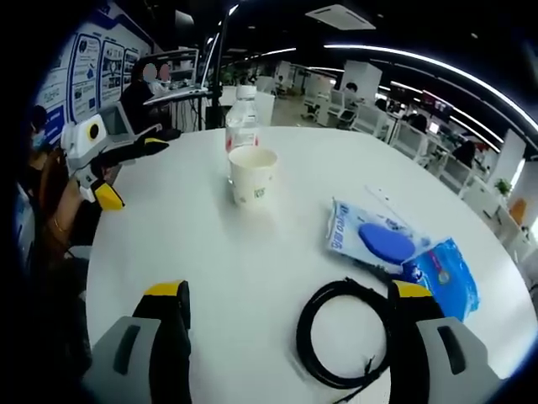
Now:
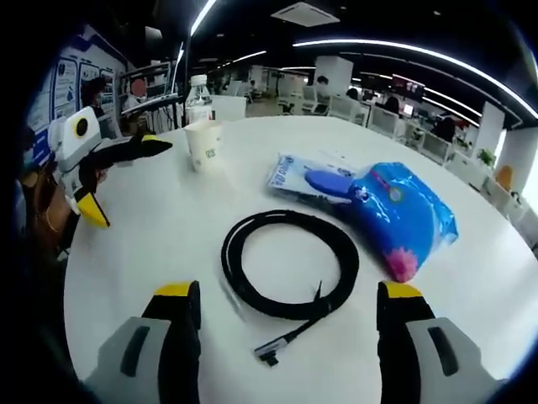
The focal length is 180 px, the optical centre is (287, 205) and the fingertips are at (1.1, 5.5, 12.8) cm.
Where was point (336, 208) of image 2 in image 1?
[388, 276]
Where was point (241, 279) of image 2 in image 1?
[309, 354]
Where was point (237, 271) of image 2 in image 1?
[305, 346]
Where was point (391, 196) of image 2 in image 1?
[439, 277]
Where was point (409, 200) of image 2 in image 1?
[454, 284]
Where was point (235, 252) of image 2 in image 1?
[305, 328]
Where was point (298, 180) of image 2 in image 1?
[354, 238]
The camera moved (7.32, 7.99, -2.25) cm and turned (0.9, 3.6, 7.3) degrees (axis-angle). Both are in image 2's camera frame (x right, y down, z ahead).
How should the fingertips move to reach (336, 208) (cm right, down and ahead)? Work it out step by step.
In image 1: (388, 276)
Lens distortion: too large to triangulate
Depth ≈ 24.0 cm
Right of the camera ≈ 6.8 cm
Down from the camera ≈ 0.4 cm
From the fingertips = (right, down, depth) - fingertips = (6.8, 0.4, 24.0) - (1.1, 5.5, 12.8) = (5.7, -5.1, 11.2) cm
Between the fingers? no
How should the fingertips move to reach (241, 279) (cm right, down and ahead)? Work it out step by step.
In image 1: (309, 354)
Lens distortion: too large to triangulate
Depth ≈ 13.6 cm
Right of the camera ≈ -3.8 cm
Down from the camera ≈ 6.2 cm
From the fingertips = (right, down, depth) - fingertips = (-3.8, 6.2, 13.6) - (1.1, 5.5, 12.8) = (-4.9, 0.7, 0.8) cm
Between the fingers? maybe
